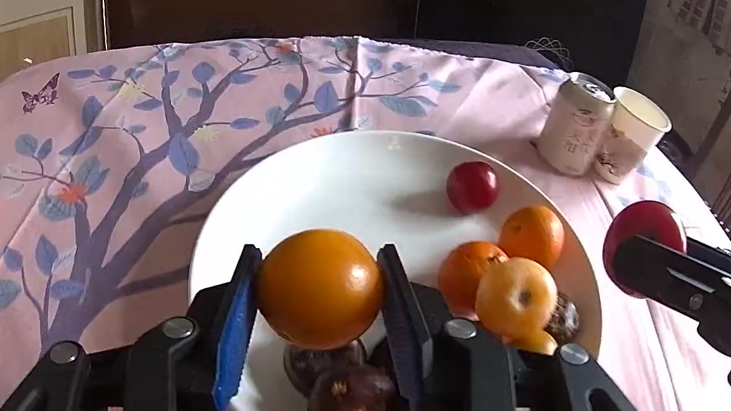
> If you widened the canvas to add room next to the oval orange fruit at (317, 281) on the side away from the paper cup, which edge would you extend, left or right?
Left.
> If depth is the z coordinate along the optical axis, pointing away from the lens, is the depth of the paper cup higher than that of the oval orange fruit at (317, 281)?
Yes.
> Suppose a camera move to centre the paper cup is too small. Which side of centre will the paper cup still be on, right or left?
Right.
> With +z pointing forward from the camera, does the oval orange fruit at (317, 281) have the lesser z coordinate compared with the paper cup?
Yes.
